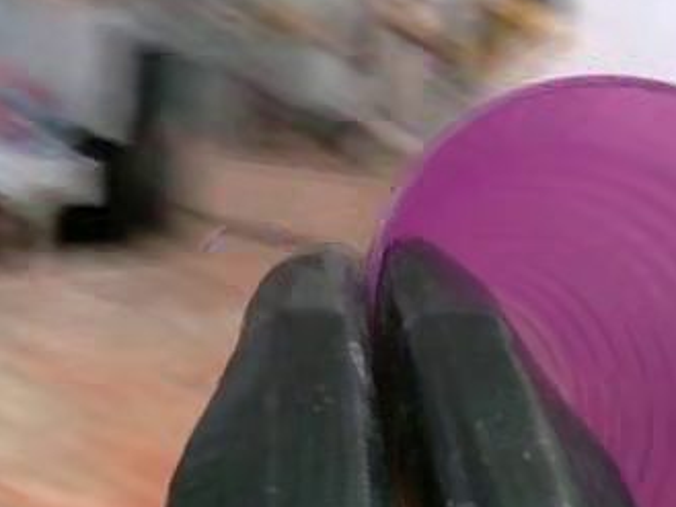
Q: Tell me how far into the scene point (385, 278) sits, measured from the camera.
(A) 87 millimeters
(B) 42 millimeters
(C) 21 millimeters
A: A
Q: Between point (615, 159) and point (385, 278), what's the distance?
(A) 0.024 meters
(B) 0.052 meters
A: B
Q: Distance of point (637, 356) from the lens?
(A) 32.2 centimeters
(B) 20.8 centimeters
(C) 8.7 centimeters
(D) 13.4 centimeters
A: D
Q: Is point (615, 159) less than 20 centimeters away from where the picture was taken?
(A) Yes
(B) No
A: A
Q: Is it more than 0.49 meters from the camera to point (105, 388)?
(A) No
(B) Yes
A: B
